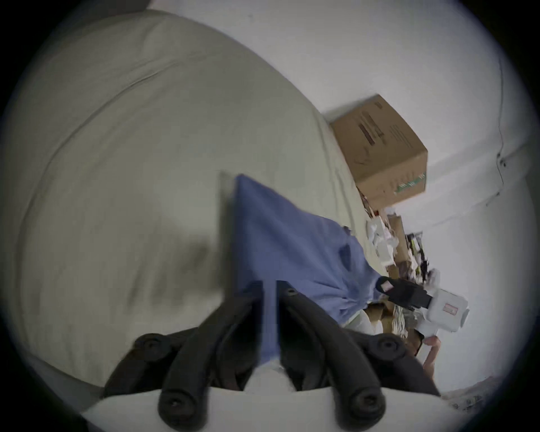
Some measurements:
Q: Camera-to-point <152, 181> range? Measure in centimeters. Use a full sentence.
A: Point <152, 181> is at a depth of 10.9 cm.
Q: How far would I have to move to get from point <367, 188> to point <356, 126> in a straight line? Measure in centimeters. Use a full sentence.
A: The 3D distance between point <367, 188> and point <356, 126> comes to 45.0 cm.
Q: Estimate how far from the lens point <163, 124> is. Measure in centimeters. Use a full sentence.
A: Seen from the camera, point <163, 124> lies at a depth of 12.6 cm.
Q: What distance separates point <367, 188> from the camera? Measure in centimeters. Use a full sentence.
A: The camera sees point <367, 188> at a depth of 85.8 cm.
